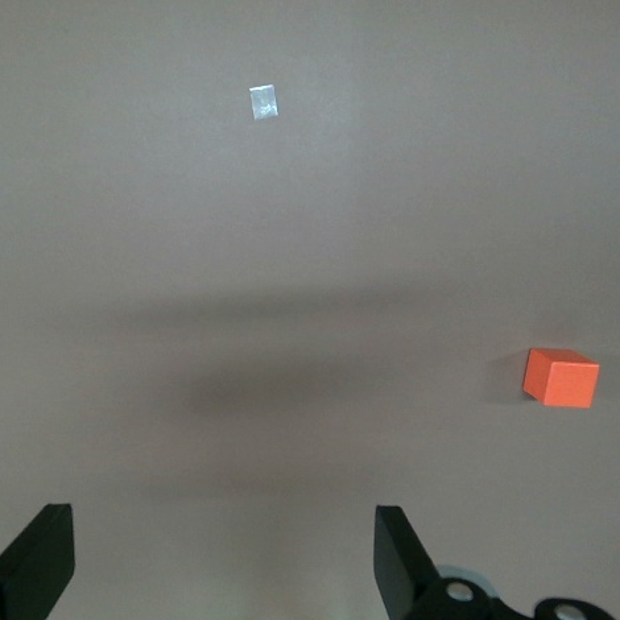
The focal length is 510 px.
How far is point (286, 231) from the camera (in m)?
0.540
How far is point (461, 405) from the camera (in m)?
0.585
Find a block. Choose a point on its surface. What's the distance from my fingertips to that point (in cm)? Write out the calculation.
Where the fingertips would meet: at (226, 515), depth ≈ 16.4 cm
Block: at (561, 376), depth ≈ 52.5 cm
Forward = object depth - fingertip depth = 52.5 - 16.4 = 36.1 cm
Right of the fingertips ≈ 32.4 cm
Down from the fingertips ≈ -0.6 cm
Distance = √(forward² + right² + down²) = √(36.1² + 32.4² + (-0.6)²) = 48.5 cm
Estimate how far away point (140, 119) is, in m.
0.515
